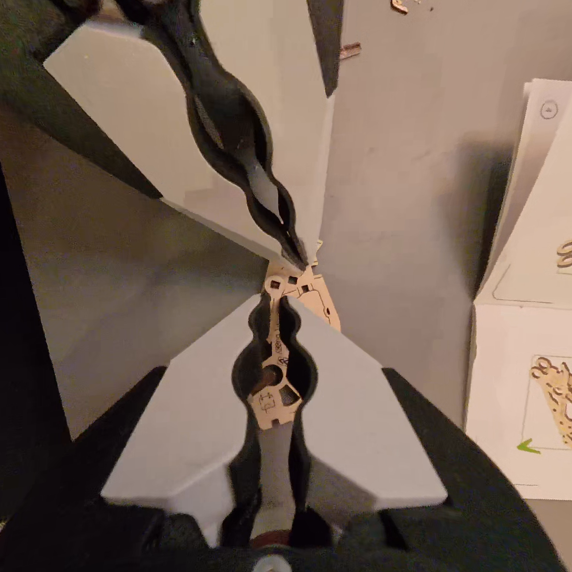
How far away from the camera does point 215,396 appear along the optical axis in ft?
0.27

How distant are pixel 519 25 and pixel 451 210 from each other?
88 millimetres

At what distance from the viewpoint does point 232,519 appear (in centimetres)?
14.8

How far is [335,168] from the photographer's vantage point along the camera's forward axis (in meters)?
0.17

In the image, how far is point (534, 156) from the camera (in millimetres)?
151

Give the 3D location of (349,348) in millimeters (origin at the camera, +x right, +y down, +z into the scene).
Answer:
(18, 19, 100)

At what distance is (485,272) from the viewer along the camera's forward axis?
15.9 cm

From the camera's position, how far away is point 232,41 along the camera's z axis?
0.10 meters

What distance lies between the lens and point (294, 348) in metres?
0.10

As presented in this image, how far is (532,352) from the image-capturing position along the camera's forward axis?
0.16 meters

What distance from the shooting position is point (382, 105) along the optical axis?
0.17 metres

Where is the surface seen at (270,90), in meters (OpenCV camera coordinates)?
(-0.004, -0.051, 0.103)

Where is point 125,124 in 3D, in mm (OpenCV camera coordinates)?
(-43, -42, 100)
